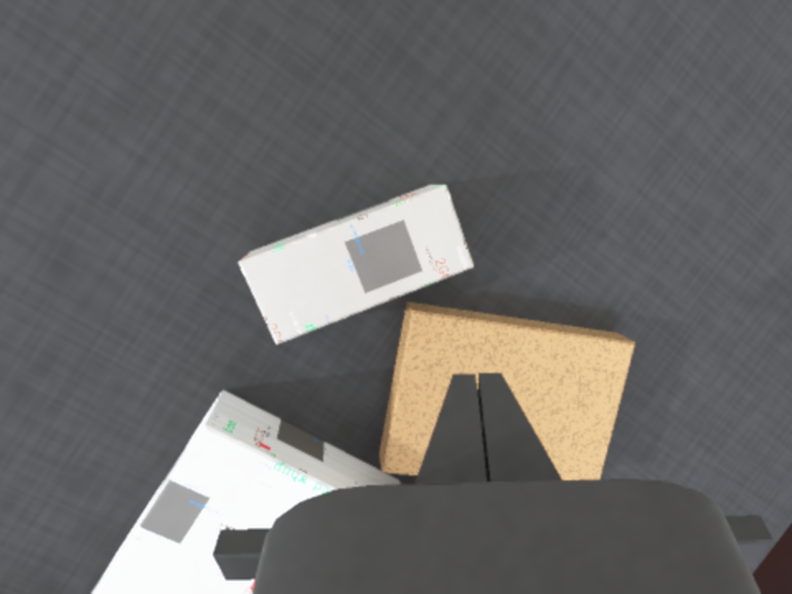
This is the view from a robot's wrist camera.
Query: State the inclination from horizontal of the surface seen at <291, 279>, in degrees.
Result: 0 deg
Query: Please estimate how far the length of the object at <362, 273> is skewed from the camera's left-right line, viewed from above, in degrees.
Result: 21 deg
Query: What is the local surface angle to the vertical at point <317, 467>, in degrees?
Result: 0 deg
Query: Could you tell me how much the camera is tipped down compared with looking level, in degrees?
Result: 76 deg
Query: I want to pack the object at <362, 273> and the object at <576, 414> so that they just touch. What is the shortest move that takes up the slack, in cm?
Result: 1 centimeter
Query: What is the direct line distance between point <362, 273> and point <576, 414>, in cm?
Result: 10 centimeters
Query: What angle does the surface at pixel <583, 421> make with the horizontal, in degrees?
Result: 0 deg
